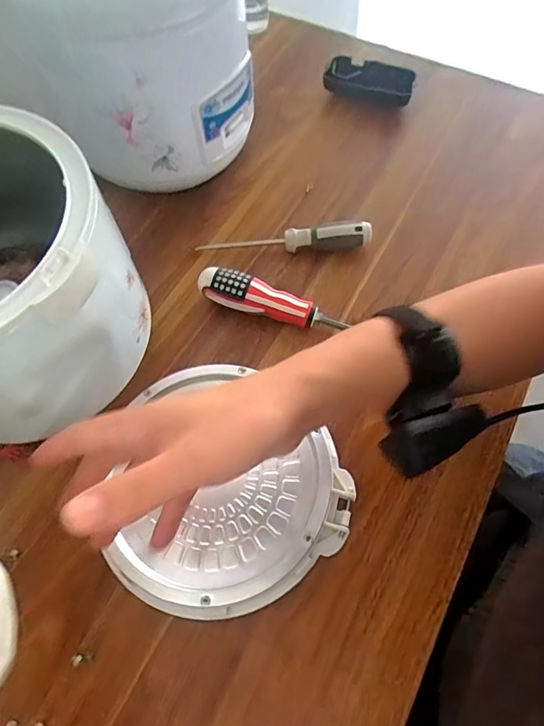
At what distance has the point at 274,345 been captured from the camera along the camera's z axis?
17.83 inches

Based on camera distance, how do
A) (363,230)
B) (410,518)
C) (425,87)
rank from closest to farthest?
(410,518)
(363,230)
(425,87)

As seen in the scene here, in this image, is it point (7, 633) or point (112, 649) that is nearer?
point (7, 633)

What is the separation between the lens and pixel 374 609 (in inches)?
13.44

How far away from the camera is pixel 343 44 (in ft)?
2.26

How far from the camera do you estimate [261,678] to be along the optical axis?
324 mm

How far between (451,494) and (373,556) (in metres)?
0.08

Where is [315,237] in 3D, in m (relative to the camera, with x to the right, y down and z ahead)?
(0.044, -0.128, 0.469)

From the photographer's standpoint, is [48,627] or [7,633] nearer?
[7,633]

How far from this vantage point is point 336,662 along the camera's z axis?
0.33 metres

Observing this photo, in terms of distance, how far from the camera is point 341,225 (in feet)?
1.51

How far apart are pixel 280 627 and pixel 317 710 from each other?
0.182 ft

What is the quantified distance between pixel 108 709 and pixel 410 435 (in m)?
0.28

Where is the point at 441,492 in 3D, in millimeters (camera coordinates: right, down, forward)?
(137, 105, 375)

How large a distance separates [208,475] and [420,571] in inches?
8.67

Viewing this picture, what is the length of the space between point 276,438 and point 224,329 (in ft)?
0.76

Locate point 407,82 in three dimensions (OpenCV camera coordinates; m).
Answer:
(0.165, -0.339, 0.560)

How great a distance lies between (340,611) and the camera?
33.8cm

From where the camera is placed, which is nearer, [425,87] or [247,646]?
[247,646]

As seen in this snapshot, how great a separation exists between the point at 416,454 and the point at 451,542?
13.4cm

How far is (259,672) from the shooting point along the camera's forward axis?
1.066 feet

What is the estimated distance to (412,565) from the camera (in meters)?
0.35

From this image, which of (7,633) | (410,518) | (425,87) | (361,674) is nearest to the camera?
(7,633)
